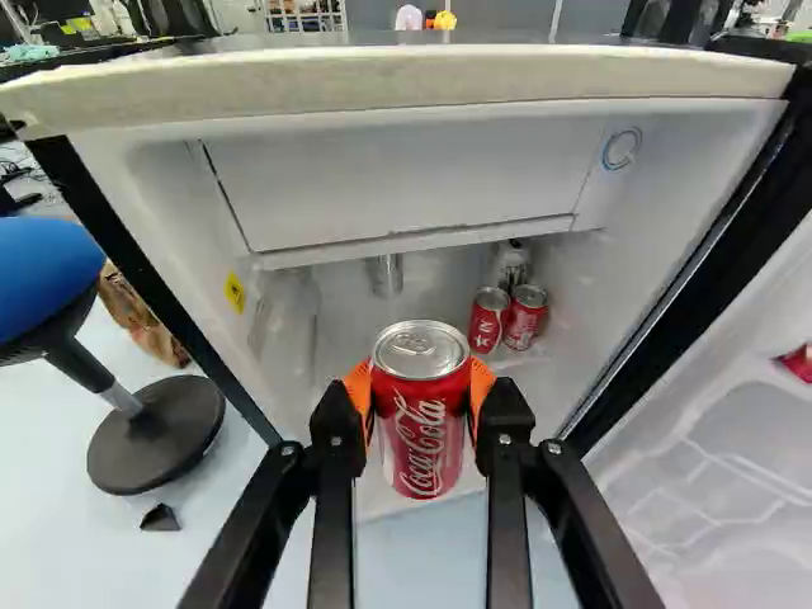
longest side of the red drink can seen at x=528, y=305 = 11.2 cm.
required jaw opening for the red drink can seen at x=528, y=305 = 5.1 cm.
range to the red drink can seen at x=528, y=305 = 45.8 cm.
